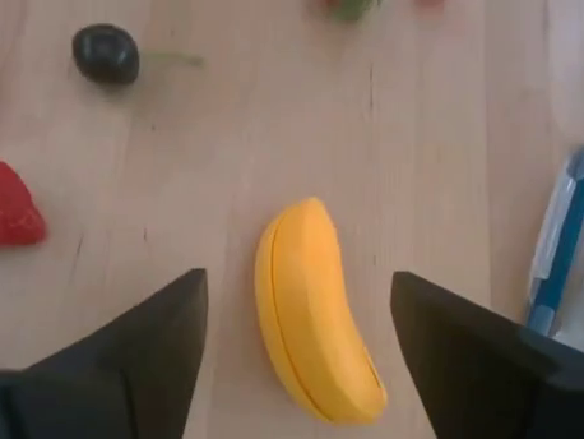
End to end, the banana spans about 8.5 cm.
The width of the banana is 3.6 cm.
From where the picture was taken, the banana is about 15.3 cm away.
